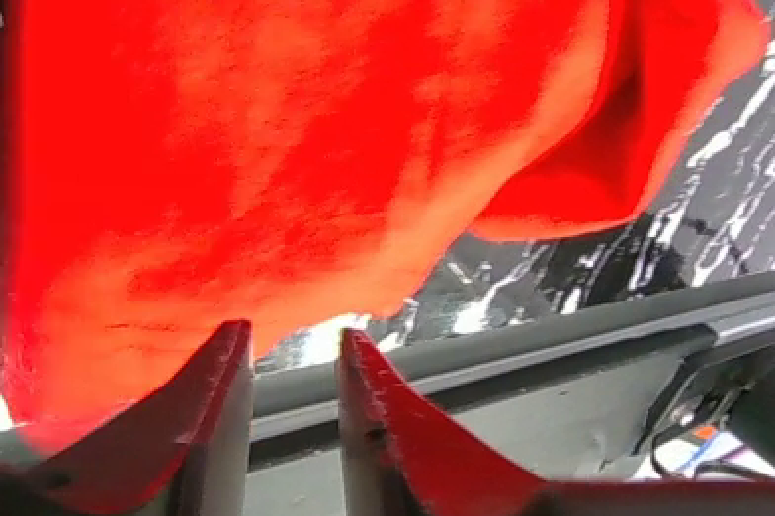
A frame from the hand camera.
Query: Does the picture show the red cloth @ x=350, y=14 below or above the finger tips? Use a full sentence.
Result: In the picture, the red cloth @ x=350, y=14 is above the finger tips.
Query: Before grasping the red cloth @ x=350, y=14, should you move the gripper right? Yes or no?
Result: Yes
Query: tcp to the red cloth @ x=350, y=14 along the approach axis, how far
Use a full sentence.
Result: Only counting the approach direction, the red cloth @ x=350, y=14 is forward of the fingertip plane by 6.3 cm.
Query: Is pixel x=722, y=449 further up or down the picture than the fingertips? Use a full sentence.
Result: In the picture, pixel x=722, y=449 appears further down.
